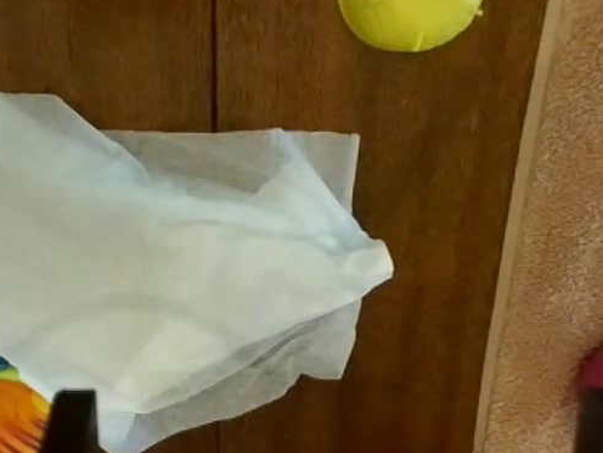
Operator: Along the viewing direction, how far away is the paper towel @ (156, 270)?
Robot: 408mm
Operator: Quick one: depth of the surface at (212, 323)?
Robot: 418mm
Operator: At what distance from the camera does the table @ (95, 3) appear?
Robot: 372mm
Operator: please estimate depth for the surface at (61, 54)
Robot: 376mm
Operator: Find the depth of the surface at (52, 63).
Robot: 377mm
